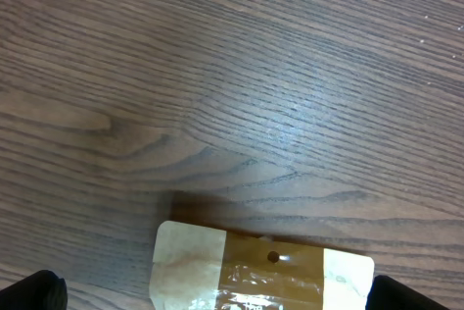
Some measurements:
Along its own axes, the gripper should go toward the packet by 2.5 cm right and 7.8 cm down.
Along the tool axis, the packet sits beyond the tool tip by 7.3 cm.
